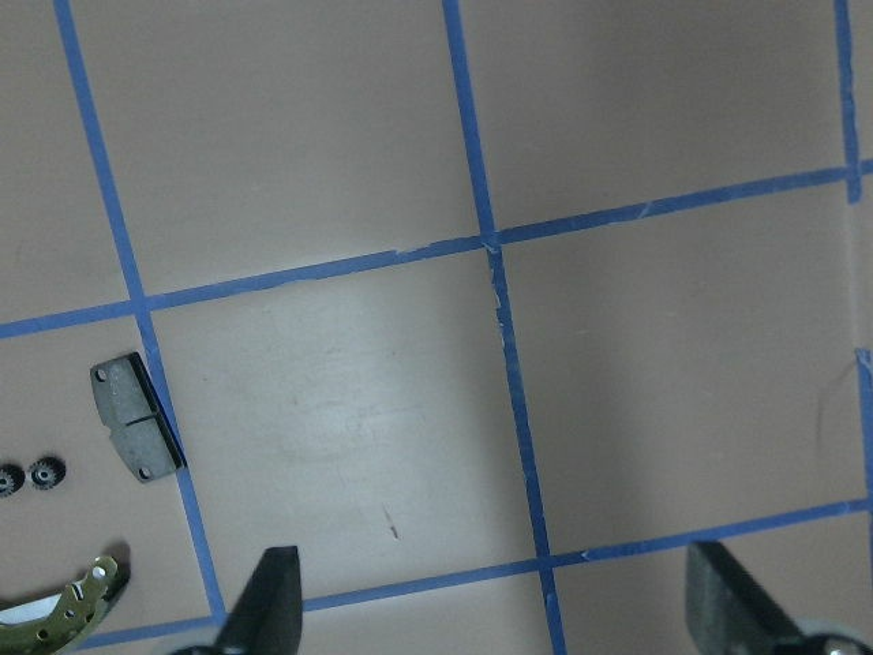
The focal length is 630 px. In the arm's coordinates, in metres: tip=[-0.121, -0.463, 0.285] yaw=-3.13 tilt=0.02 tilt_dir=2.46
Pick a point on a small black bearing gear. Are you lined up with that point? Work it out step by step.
Small black bearing gear: at (47, 471)
Spot straight below the gripper: (454, 362)
Gap right in the picture ≈ -0.287 m
Gap up in the picture ≈ -0.073 m
Picture right, in the arm's axes = (cos(yaw), sin(yaw)) = (cos(-3.13), sin(-3.13)) = (-1.000, -0.012)
Picture up, in the arm's axes = (-sin(yaw), cos(yaw)) = (0.012, -1.000)
Move = gap right × picture right + gap up × picture up = -0.287 × (-1.000, -0.012) + (-0.073) × (0.012, -1.000) = (0.286, 0.076) m
Goal = tip + move = (-0.121, -0.463) + (0.286, 0.076) = (0.165, -0.387) m
Distance to move = √(0.286² + 0.076²) = 0.296 m
Lined up (within 0.02 m)? 0.296 ≥ 0.02, so no
